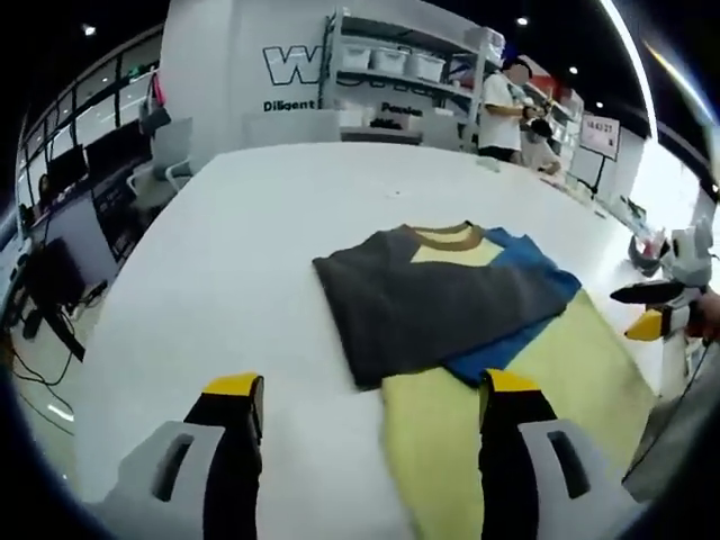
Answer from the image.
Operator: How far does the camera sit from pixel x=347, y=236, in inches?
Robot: Roughly 12.1 inches.
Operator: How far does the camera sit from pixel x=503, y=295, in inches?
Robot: Roughly 9.3 inches.
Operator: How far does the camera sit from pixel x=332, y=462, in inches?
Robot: Roughly 4.4 inches.
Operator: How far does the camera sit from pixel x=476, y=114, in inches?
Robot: Roughly 78.0 inches.
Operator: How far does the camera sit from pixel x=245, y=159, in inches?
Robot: Roughly 25.0 inches.
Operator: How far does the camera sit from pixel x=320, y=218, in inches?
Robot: Roughly 13.4 inches.
